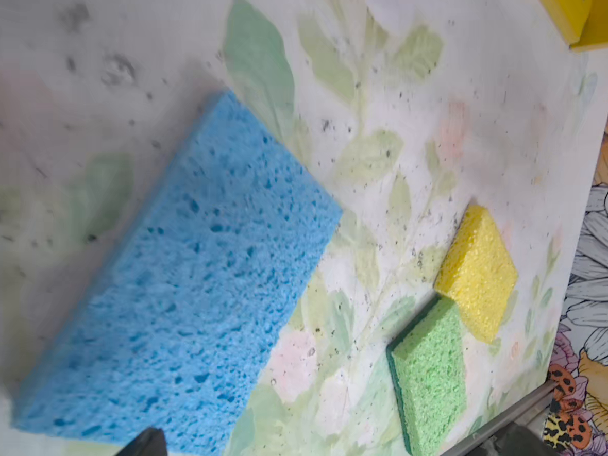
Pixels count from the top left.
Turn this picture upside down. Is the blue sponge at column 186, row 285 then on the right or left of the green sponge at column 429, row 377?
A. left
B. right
B
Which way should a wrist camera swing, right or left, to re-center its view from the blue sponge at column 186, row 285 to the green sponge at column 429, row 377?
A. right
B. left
A
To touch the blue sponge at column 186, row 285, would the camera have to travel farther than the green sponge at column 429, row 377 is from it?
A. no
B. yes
A
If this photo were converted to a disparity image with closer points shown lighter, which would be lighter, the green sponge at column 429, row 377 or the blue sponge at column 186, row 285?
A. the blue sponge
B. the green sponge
A
